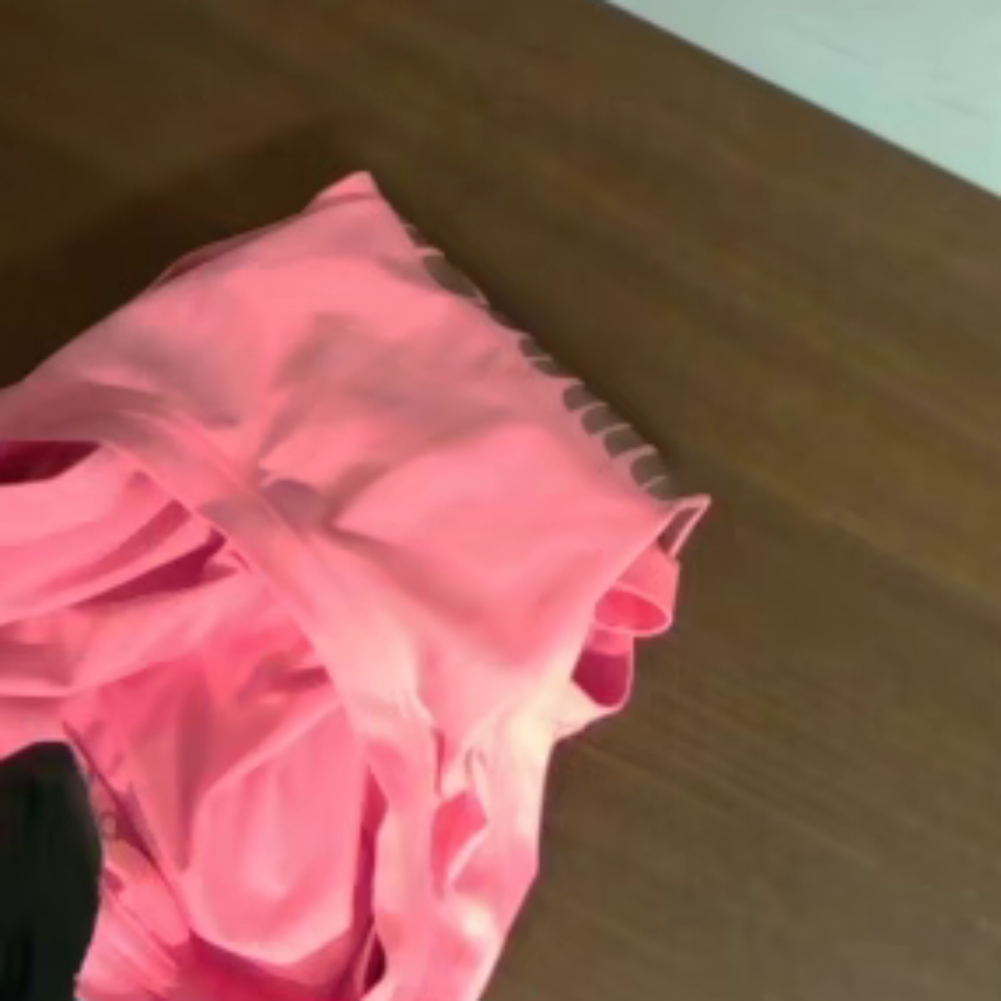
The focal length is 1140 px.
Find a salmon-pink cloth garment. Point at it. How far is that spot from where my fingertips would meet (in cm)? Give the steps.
Where the fingertips would meet: at (642, 800), depth ~ 9.5 cm
Salmon-pink cloth garment: at (271, 680), depth ~ 32.2 cm
Forward = object depth - fingertip depth = 32.2 - 9.5 = 22.7 cm
Right of the fingertips ~ -10.8 cm
Down from the fingertips ~ 4.7 cm
Distance = sqrt(forward**2 + right**2 + down**2) = sqrt(22.7**2 + (-10.8)**2 + 4.7**2) = 25.6 cm
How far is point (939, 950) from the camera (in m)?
0.370
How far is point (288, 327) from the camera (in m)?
0.346
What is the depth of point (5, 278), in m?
0.382
